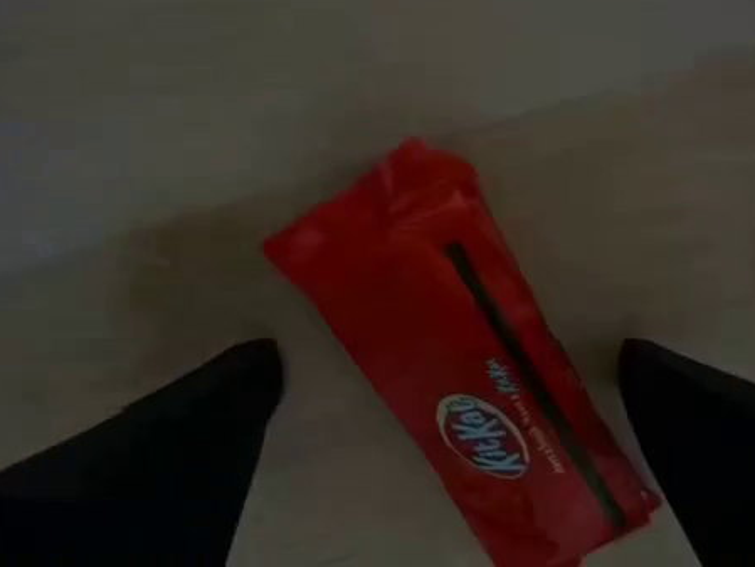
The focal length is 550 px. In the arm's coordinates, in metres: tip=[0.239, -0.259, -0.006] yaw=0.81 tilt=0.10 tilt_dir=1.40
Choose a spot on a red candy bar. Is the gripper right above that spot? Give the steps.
Red candy bar: pixel (468, 365)
Going straight down, the gripper lands at: (452, 364)
Gap right in the image ~ 0.000 m
Gap up in the image ~ 0.007 m
Image right, in the arm's axes = (cos(yaw), sin(yaw)) = (cos(0.81), sin(0.81)) = (0.689, 0.724)
Image up, in the arm's axes = (-sin(yaw), cos(yaw)) = (-0.724, 0.689)
Move = gap right * image right + gap up * image up = 0.000 * (0.689, 0.724) + 0.007 * (-0.724, 0.689) = (-0.005, 0.005) m
New position = tip + move = (0.239, -0.259) + (-0.005, 0.005) = (0.234, -0.254) m
Length of the move = sqrt((-0.005)**2 + 0.005**2) = 0.007 m
Lined up (within 0.02 m)? 0.007 < 0.02, so yes
